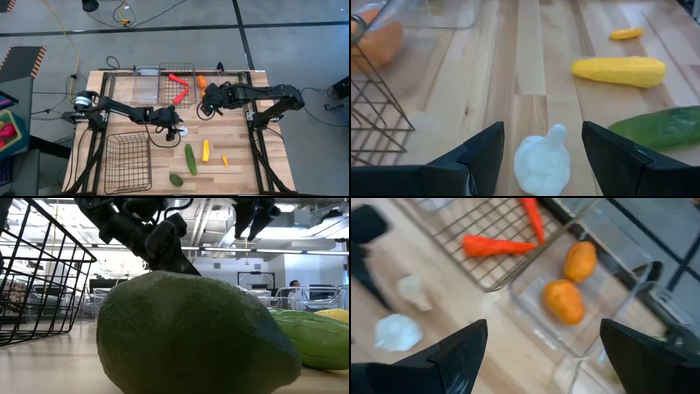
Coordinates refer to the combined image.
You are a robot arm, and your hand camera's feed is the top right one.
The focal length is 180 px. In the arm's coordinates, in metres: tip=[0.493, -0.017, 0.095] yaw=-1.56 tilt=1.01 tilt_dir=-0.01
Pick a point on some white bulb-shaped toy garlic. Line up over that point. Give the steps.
White bulb-shaped toy garlic: pixel (543, 162)
Going straight down, the gripper lands at: (536, 161)
Offset right in the image ≈ 0.006 m
Offset up in the image ≈ -0.002 m
Image right, in the arm's axes = (cos(yaw), sin(yaw)) = (cos(-1.56), sin(-1.56)) = (0.011, -1.000)
Image up, in the arm's axes = (-sin(yaw), cos(yaw)) = (1.000, 0.011)
Move = offset right × image right + offset up × image up = 0.006 × (0.011, -1.000) + (-0.002) × (1.000, 0.011) = (-0.002, -0.006) m
Goal = tip + move = (0.493, -0.017) + (-0.002, -0.006) = (0.491, -0.023) m
Length of the move = √((-0.002)² + (-0.006)²) = 0.006 m
Lined up already (within 0.02 m)? 0.006 < 0.02, so yes
